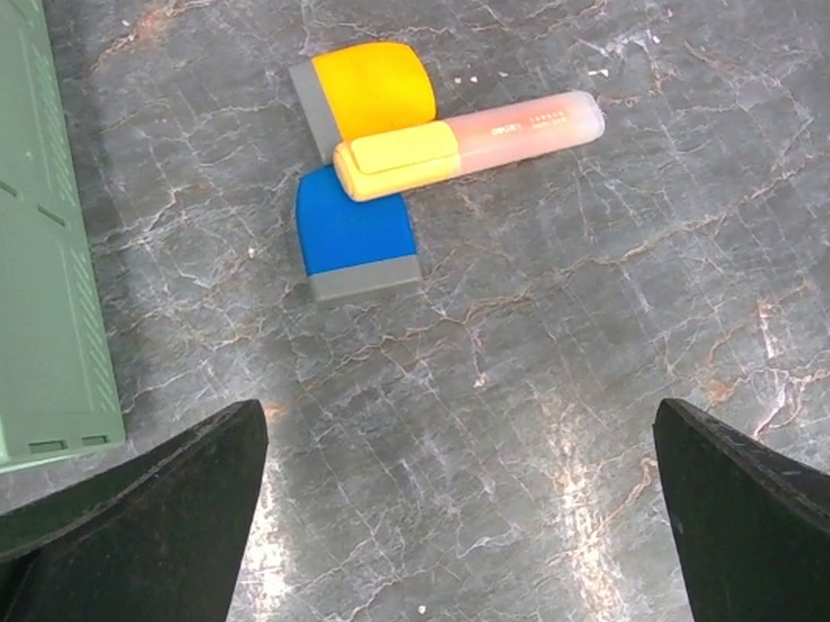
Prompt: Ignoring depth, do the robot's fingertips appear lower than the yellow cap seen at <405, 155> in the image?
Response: Yes.

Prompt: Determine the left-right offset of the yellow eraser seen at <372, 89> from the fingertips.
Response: 35 mm left.

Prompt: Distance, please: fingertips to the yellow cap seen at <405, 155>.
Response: Approximately 134 mm.

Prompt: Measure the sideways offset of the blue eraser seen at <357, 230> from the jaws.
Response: 40 mm left.

